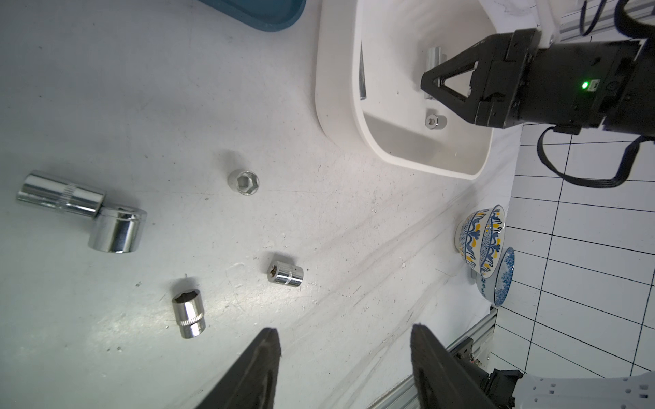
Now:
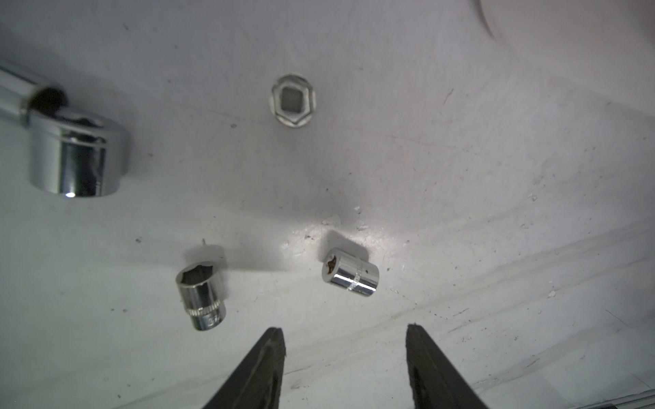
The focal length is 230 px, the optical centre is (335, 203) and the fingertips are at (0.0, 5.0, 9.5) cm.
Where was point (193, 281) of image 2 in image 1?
[184, 299]
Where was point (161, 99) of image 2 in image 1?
[163, 190]
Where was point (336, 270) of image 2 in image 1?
[277, 273]
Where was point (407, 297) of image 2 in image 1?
[323, 287]
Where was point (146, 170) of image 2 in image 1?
[149, 234]
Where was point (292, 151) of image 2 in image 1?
[241, 207]
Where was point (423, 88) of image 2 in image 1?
[306, 166]
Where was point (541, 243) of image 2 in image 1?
[387, 235]
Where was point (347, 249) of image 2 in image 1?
[281, 260]
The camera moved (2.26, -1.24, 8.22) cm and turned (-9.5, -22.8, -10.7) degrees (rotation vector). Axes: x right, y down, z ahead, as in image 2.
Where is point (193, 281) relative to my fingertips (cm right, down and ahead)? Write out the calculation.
Same point in image 1: (184, 299)
Lens distortion: small
Without the rotation = (184, 299) rotated by (9.5, 22.8, 10.7) degrees = (287, 229)
Shift in x = 287 − 193 = 94 px
Pixels from centre = 287 − 335 = -48 px
Depth = (focal length × move right − pixels from centre × move ahead) ÷ shift = (230 × 2.26 − (-48) × 8.22) ÷ 94 = (519.8 − (-394.56)) ÷ 94 = 914.36 ÷ 94 = 9.7 cm
Right of the camera ≈ -6.0 cm
Down from the camera ≈ 3.1 cm
Offset = (right, down, depth) − fingertips = (-6.0, 3.1, 9.7) − (0.0, 5.0, 9.5) = (-6.0, -1.9, 0.2) cm
Between the fingers? no
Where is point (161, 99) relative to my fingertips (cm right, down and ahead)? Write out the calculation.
Same point in image 1: (163, 190)
Lens distortion: small
Without the rotation = (163, 190) rotated by (9.5, 22.8, 10.7) degrees = (282, 137)
Shift in x = 282 − 161 = 121 px
Pixels from centre = 282 − 335 = -53 px
Depth = (focal length × move right − pixels from centre × move ahead) ÷ shift = (230 × 2.26 − (-53) × 8.22) ÷ 121 = (519.8 − (-435.66)) ÷ 121 = 955.46 ÷ 121 = 7.9 cm
Right of the camera ≈ -6.0 cm
Down from the camera ≈ -3.4 cm
Offset = (right, down, depth) − fingertips = (-6.0, -3.4, 7.9) − (0.0, 5.0, 9.5) = (-6.0, -8.4, -1.6) cm
Between the fingers? no
